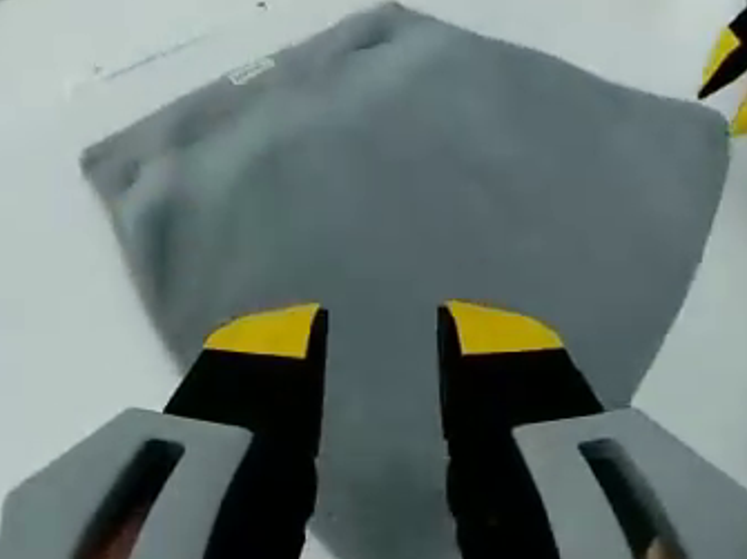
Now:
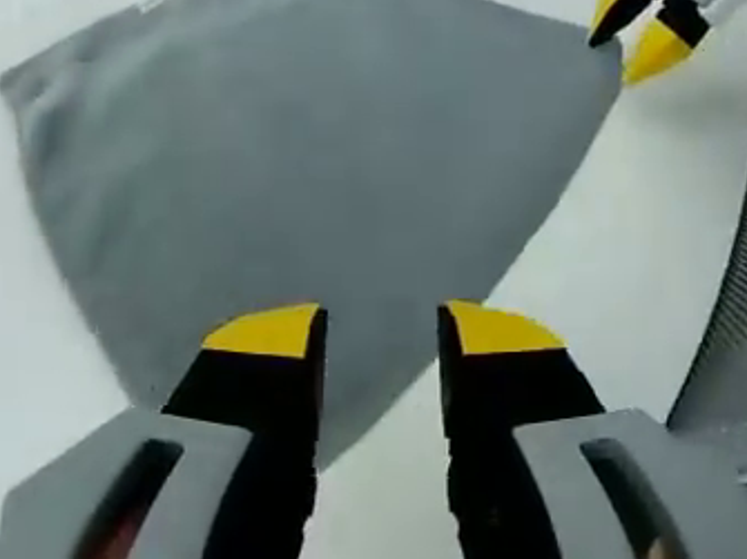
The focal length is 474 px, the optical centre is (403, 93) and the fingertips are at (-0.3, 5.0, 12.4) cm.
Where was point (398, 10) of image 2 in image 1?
[509, 87]
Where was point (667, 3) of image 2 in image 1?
out of view
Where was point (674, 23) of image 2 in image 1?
out of view
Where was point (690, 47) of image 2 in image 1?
out of view
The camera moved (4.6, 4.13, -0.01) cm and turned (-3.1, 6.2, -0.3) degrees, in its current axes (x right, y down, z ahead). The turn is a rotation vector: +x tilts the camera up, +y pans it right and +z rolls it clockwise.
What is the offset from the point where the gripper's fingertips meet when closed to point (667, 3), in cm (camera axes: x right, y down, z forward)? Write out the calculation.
In image 1: out of view, so can't triangulate
Depth by eye ≈ 25.1 cm
Right of the camera ≈ 16.0 cm
Down from the camera ≈ -5.5 cm
From the fingertips = (right, down, depth) - fingertips = (16.0, -5.5, 25.1) - (-0.3, 5.0, 12.4) = (16.3, -10.5, 12.7) cm
If I closed now, would that point be between the fingertips? no
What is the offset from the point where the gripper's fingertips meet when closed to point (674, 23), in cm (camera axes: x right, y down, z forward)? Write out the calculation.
In image 1: out of view, so can't triangulate
Depth by eye ≈ 24.7 cm
Right of the camera ≈ 16.2 cm
Down from the camera ≈ -4.2 cm
From the fingertips = (right, down, depth) - fingertips = (16.2, -4.2, 24.7) - (-0.3, 5.0, 12.4) = (16.5, -9.2, 12.3) cm
If I closed now, would that point be between the fingertips? no
